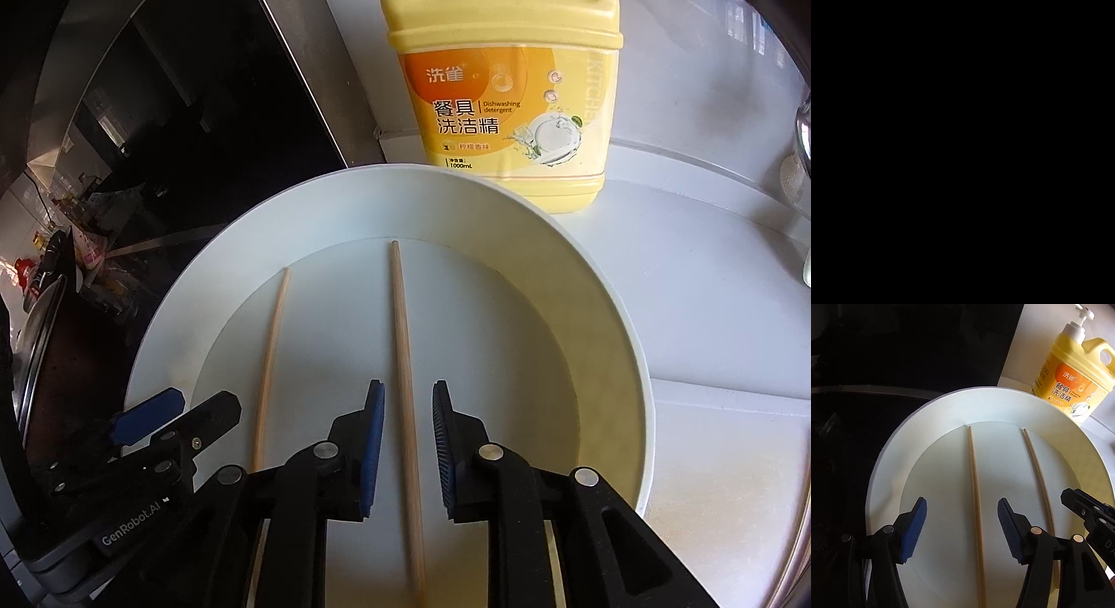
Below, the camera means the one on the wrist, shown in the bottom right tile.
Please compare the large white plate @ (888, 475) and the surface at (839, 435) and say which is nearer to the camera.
In the depth comparison of the large white plate @ (888, 475) and the surface at (839, 435), the closer one is the large white plate @ (888, 475).

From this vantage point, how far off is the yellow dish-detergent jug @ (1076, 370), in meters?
The estimated depth of the yellow dish-detergent jug @ (1076, 370) from the camera is 0.150 meters.

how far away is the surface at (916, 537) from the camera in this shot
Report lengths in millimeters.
The z-distance from the camera to the surface at (916, 537) is 85 millimeters.

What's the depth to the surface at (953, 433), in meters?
The distance from the camera to the surface at (953, 433) is 0.198 meters.

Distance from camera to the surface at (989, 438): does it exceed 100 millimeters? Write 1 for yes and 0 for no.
1

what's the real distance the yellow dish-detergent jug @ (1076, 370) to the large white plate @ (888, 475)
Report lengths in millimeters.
As the crow flies, the yellow dish-detergent jug @ (1076, 370) to the large white plate @ (888, 475) is 274 millimeters.

